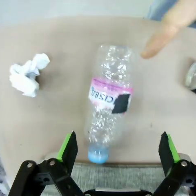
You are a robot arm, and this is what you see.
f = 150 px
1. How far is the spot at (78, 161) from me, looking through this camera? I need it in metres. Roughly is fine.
The depth is 0.26 metres.
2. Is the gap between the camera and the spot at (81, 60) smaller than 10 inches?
Yes.
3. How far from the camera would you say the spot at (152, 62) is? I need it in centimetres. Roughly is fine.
I'd estimate 21 centimetres.
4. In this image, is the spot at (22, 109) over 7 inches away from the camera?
Yes.
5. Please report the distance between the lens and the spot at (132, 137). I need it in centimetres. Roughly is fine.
That's 24 centimetres.
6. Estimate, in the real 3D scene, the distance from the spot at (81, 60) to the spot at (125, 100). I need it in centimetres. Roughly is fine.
I'd say 9 centimetres.
